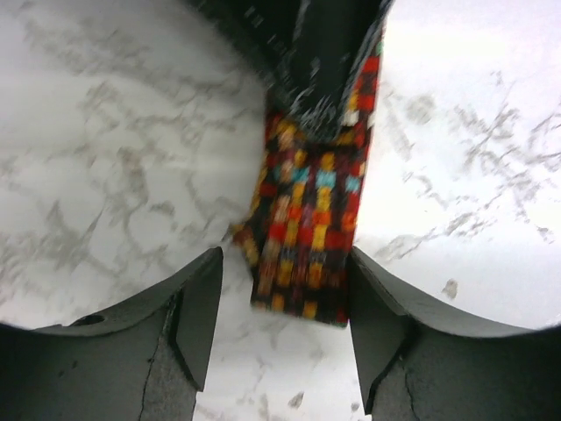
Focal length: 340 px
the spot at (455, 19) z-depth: 14.9cm
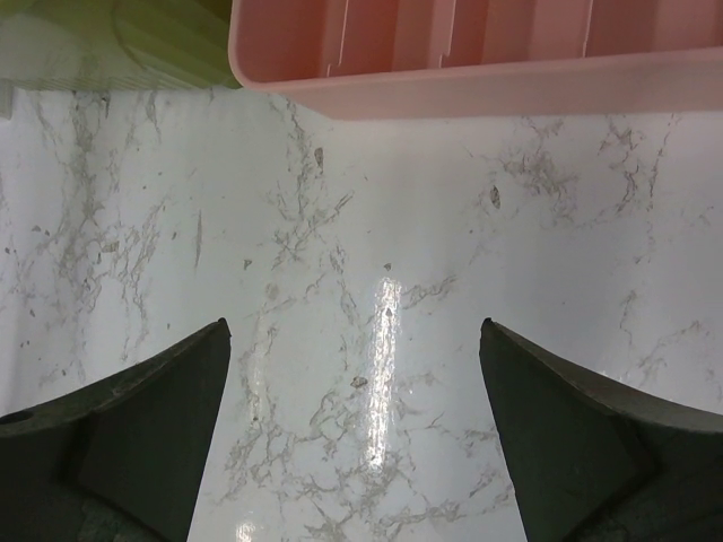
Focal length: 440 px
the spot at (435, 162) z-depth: 28.1cm
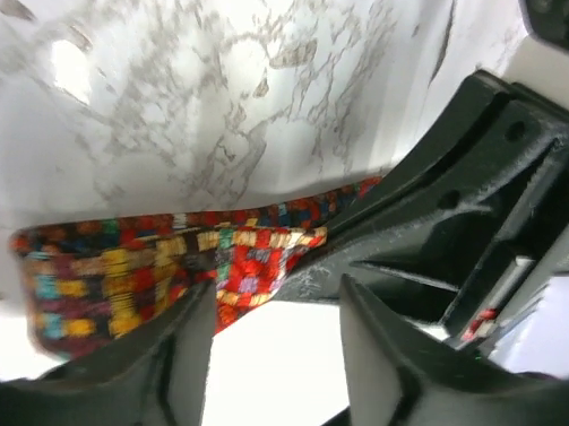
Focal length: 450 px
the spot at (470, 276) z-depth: 18.6cm
